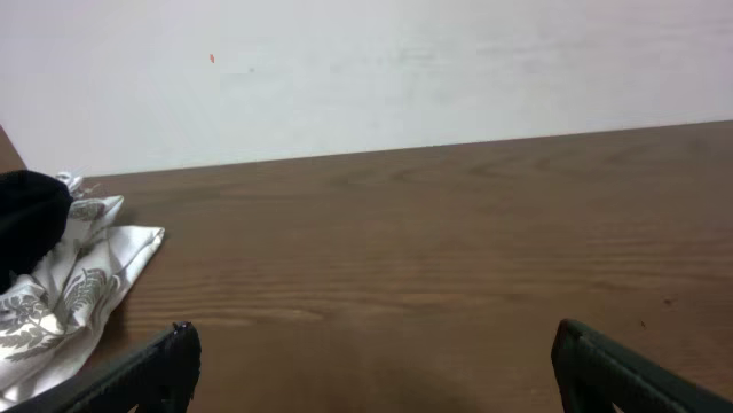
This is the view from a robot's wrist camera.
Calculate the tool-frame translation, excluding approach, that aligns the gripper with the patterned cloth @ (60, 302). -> 26.9 centimetres left and 14.3 centimetres down.
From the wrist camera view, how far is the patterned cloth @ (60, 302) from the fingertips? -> 35.3 centimetres.
